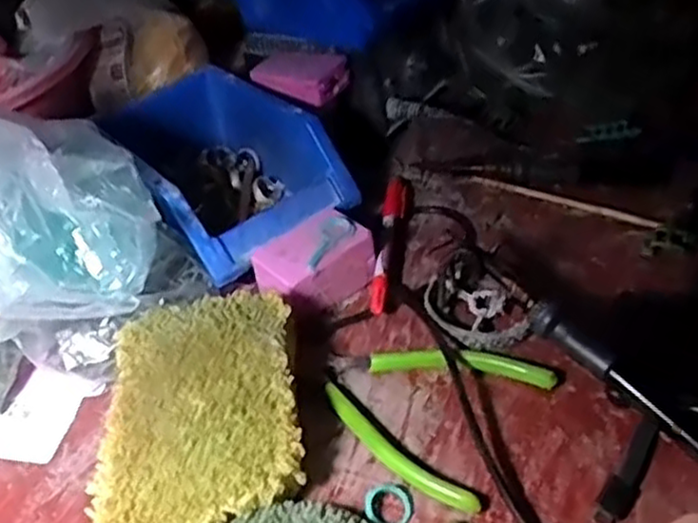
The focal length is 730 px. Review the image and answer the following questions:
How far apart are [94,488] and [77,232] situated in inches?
5.32

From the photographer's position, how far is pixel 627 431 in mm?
373

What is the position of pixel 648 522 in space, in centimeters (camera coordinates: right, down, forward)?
(13.7, 11.9, 33.2)

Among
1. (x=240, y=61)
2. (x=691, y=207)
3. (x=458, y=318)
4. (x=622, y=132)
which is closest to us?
(x=458, y=318)

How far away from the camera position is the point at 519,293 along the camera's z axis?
15.94 inches

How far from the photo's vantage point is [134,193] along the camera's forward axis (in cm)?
42.1

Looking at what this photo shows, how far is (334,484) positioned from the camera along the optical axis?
14.44 inches

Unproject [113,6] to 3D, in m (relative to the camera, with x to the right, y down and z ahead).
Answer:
(-0.202, -0.219, 0.622)

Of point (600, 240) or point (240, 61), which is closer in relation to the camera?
point (600, 240)

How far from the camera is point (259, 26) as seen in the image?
0.619 meters

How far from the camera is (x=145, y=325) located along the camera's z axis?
15.94 inches

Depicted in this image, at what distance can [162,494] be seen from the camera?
33.6 cm

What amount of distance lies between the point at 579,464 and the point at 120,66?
0.466 m

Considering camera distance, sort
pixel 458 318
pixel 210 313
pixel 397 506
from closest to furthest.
pixel 397 506, pixel 210 313, pixel 458 318

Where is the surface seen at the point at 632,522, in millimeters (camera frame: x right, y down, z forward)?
(132, 121, 336)

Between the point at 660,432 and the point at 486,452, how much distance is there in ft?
0.290

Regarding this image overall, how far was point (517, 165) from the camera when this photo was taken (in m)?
0.534

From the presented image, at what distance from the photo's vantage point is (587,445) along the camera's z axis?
1.214ft

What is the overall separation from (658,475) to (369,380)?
6.15 inches

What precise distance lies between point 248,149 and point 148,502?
0.317 m

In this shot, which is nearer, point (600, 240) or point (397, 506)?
point (397, 506)

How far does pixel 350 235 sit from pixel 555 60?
0.735 ft

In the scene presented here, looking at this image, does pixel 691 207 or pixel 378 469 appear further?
pixel 691 207
